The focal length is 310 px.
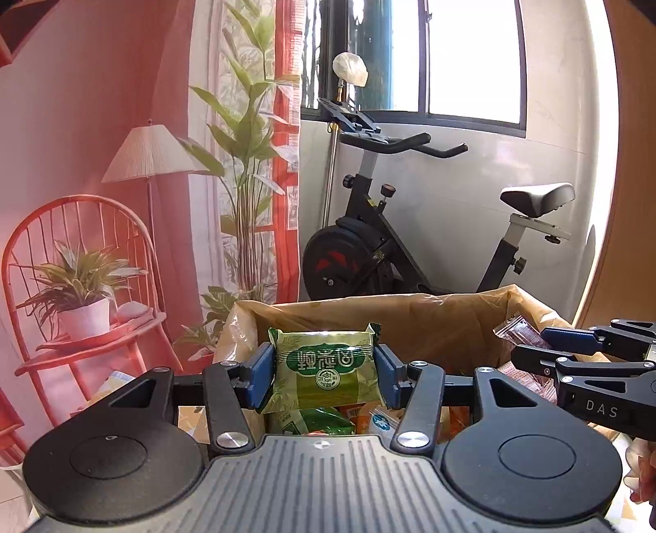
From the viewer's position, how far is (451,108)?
45.23 inches

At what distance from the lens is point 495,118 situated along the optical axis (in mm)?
1019

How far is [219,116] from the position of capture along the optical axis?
676 mm

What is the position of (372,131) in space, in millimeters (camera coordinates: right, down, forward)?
(185, -541, 1034)

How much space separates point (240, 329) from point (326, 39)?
1.73 meters

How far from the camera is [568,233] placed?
0.66 m

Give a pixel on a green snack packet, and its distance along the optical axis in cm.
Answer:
(324, 369), 13.2 cm

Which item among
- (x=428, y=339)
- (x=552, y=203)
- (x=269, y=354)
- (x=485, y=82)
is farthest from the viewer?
(x=485, y=82)

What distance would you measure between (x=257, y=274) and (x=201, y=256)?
216 mm

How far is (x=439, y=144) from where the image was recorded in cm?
109.0

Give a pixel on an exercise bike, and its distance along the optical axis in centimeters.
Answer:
(389, 246), 109.1 centimeters

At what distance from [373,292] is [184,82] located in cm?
96.6

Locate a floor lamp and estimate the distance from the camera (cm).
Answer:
(147, 156), 57.0 cm

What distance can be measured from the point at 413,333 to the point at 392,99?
1.44 m

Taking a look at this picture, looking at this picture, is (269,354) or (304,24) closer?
(269,354)

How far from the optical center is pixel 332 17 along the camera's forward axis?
1.26 meters

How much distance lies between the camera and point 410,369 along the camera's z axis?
10.5 cm

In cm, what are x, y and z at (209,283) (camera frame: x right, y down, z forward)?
(-31.6, 1.8, 82.3)

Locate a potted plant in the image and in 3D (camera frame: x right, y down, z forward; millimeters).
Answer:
[82, 287], at (-539, 23, 533)

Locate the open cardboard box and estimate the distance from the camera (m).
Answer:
(410,320), 0.291 m

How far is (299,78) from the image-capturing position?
80.9 cm

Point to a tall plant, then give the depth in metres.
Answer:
[246, 164], 0.792 metres

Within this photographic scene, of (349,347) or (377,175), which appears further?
(377,175)
